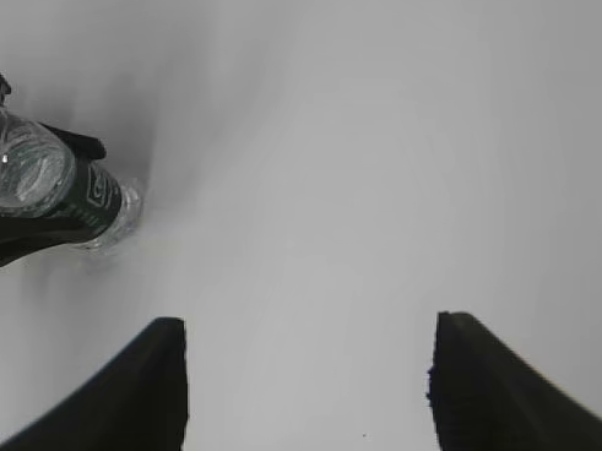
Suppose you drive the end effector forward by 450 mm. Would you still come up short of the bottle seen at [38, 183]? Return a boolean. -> False
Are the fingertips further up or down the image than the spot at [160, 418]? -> Up
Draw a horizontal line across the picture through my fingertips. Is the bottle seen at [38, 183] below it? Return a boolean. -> False
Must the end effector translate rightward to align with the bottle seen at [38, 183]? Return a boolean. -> False
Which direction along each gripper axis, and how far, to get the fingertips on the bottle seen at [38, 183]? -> 153 mm to the left; 45 mm down; 235 mm forward
